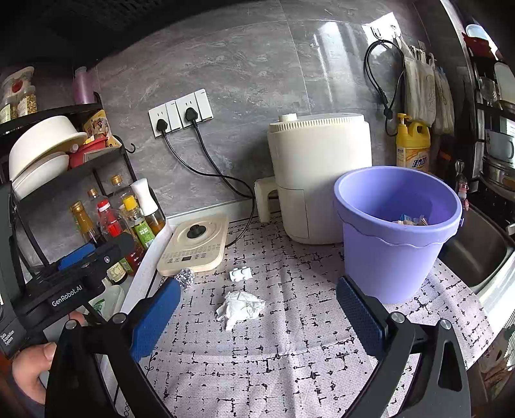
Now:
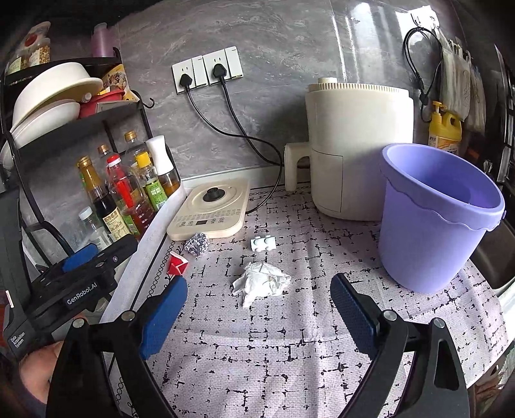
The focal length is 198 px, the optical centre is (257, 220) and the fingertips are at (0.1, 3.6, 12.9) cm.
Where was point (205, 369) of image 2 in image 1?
[198, 383]
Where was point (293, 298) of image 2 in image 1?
[268, 320]
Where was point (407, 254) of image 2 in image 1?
[368, 273]
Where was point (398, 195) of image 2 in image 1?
[346, 225]
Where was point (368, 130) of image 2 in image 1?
[325, 162]
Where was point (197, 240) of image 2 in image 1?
[183, 275]
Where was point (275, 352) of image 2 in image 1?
[255, 365]
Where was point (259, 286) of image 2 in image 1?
[238, 311]
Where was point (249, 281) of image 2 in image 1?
[229, 308]
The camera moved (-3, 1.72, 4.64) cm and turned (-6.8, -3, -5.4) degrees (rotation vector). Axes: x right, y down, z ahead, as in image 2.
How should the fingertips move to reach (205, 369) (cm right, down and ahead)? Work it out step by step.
In image 1: (198, 383)
Lens distortion: too large to triangulate
Depth ≈ 18.7 cm
Right of the camera ≈ -6.4 cm
Down from the camera ≈ 18.4 cm
From the fingertips = (right, down, depth) − fingertips = (-6.4, 18.4, 18.7) − (0.1, 3.6, 12.9) = (-6.5, 14.8, 5.8) cm
Between the fingers? no
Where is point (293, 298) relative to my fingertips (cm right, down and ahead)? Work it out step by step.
In image 1: (268, 320)
Lens distortion: too large to triangulate
Depth ≈ 25.6 cm
Right of the camera ≈ 4.9 cm
Down from the camera ≈ 10.8 cm
From the fingertips = (right, down, depth) − fingertips = (4.9, 10.8, 25.6) − (0.1, 3.6, 12.9) = (4.8, 7.2, 12.7) cm
Between the fingers? no
